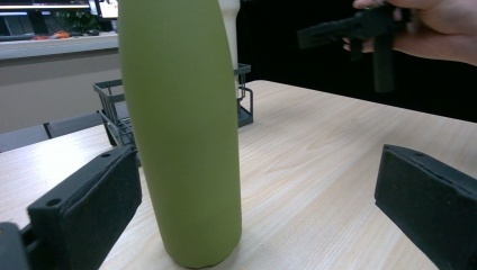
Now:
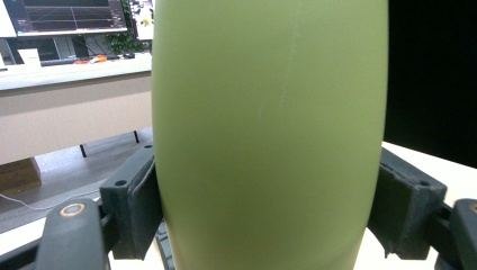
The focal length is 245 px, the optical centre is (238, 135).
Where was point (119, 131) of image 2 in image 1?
[87, 109]
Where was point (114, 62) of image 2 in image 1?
[77, 38]
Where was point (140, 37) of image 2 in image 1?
[103, 15]
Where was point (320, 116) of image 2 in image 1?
out of view
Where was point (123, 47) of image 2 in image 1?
[86, 29]
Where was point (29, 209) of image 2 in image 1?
out of view
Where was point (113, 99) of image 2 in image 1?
[78, 76]
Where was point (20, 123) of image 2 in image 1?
out of view
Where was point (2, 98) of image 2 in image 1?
out of view
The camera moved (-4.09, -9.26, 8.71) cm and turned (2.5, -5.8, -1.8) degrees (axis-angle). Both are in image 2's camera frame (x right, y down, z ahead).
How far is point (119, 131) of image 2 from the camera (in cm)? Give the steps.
Match in image 1: (87, 109)
Lens distortion: small
Without the rotation = (87, 109) rotated by (-2.5, 5.8, 1.8) degrees = (120, 117)
Disparity in y = 117 - 131 = -14 px
Pixels from centre = 117 - 135 = -18 px
Depth = (focal length · move down - pixels from centre · move ahead) / disparity = (245 · (-9.26) - (-18) · 8.71) / (-14) = (-2268.7 - (-156.78)) / (-14) = -2111.92 / (-14) = 150.9 cm
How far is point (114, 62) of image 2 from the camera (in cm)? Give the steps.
Match in image 1: (77, 38)
Lens distortion: small
Without the rotation = (77, 38) rotated by (-2.5, 5.8, 1.8) degrees = (115, 51)
Disparity in y = 51 - 62 = -11 px
Pixels from centre = 51 - 135 = -84 px
Depth = (focal length · move down - pixels from centre · move ahead) / disparity = (245 · (-9.26) - (-84) · 8.71) / (-11) = (-2268.7 - (-731.64)) / (-11) = -1537.06 / (-11) = 139.7 cm
